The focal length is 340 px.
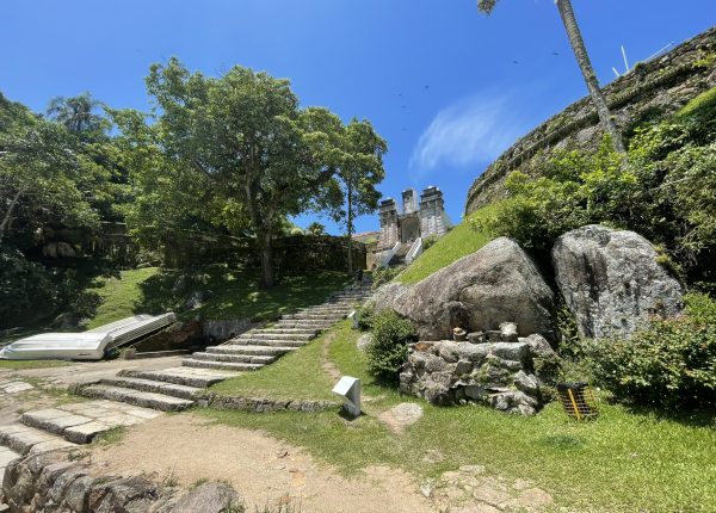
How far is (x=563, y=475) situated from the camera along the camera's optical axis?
3086mm

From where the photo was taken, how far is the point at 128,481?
11.9 feet

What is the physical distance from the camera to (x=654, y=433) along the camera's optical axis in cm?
344

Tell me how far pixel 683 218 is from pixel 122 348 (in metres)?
15.7

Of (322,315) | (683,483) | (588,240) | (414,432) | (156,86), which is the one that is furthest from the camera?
(156,86)

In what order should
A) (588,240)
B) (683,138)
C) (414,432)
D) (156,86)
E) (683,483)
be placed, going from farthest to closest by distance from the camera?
(156,86) > (683,138) > (588,240) > (414,432) > (683,483)

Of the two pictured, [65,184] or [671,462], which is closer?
[671,462]

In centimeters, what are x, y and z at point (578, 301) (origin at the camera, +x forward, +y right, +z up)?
(555, 359, -73)

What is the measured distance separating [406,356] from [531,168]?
994cm

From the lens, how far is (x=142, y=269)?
2069 cm

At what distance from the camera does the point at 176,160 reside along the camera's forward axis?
1562 cm

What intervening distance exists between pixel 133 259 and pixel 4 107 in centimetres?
1004

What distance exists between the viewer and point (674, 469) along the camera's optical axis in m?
2.87

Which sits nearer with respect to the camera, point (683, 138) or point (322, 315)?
point (683, 138)

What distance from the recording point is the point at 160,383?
7453 mm

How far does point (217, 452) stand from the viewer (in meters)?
4.38

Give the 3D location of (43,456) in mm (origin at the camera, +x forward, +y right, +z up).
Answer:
(4316, -3989, -2536)

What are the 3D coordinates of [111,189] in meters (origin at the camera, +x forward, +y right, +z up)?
(20.61, -14.93, 4.08)

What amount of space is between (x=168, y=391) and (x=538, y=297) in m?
7.37

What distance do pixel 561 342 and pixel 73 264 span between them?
76.6 ft

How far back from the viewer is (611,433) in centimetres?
359

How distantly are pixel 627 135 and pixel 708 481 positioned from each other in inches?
433

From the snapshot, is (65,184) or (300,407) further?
(65,184)
